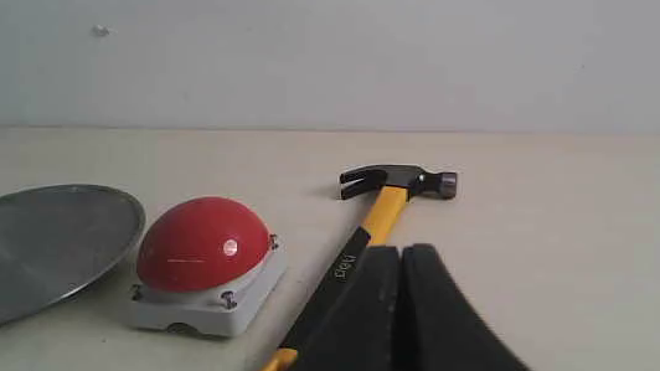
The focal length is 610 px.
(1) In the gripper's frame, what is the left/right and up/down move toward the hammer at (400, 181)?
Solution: It's 7 mm right and 140 mm down in the gripper's frame.
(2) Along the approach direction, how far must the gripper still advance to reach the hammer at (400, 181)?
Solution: The hammer at (400, 181) is 330 mm ahead.
